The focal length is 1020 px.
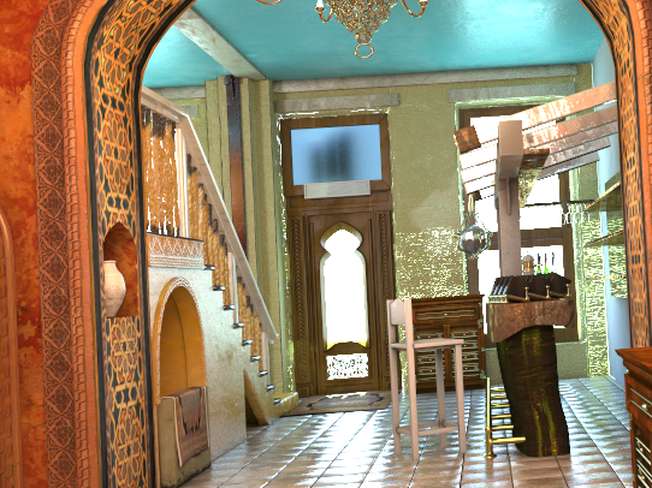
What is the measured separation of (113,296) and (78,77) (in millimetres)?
1484

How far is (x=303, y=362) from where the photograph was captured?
48.4 ft

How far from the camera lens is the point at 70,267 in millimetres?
6906

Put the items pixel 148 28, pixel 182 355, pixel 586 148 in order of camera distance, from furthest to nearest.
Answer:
1. pixel 586 148
2. pixel 182 355
3. pixel 148 28

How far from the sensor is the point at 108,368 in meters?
7.20

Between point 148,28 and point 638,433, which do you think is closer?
point 638,433

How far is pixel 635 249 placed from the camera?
6966 millimetres

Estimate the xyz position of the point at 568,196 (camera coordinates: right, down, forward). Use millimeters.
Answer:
(3421, -680, 14251)

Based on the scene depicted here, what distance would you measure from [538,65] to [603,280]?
319 cm

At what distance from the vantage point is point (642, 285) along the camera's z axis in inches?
264

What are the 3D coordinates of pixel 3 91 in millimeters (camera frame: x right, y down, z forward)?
(-1998, -964, 7100)

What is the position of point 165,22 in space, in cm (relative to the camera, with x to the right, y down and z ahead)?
(-116, -164, 802)

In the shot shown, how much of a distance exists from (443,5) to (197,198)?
134 inches

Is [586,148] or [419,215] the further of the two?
[419,215]

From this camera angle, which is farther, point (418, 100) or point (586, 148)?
point (418, 100)

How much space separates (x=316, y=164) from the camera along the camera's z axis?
1485 centimetres

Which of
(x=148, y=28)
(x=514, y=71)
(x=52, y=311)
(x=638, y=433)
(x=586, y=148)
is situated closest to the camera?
(x=638, y=433)

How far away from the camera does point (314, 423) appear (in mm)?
11573

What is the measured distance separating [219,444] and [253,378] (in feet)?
5.02

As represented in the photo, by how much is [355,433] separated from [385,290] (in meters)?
4.38

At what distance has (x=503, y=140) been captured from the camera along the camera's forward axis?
24.4 ft

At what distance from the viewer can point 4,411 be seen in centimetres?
698

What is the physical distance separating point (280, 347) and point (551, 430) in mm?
6763
